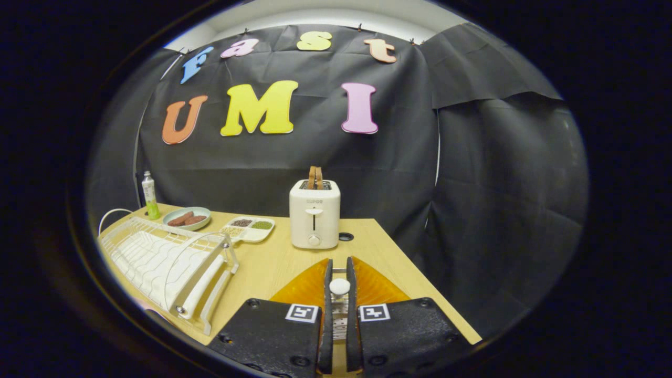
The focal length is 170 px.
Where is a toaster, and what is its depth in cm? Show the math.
Position in the image: (313, 203)
Opposite edges: (290, 213), (339, 215)
Span in pixels = √((339 − 290)² + (215 − 213)²) = 49 px
Actual span ≈ 11.2 cm
Depth = focal length × actual span ÷ span in pixels = 170 × 11.2 ÷ 49 = 38.9 cm
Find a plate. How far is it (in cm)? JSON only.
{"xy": [199, 210], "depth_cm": 51.1}
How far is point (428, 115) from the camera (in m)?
0.724
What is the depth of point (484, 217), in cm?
47.9
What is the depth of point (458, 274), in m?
0.543
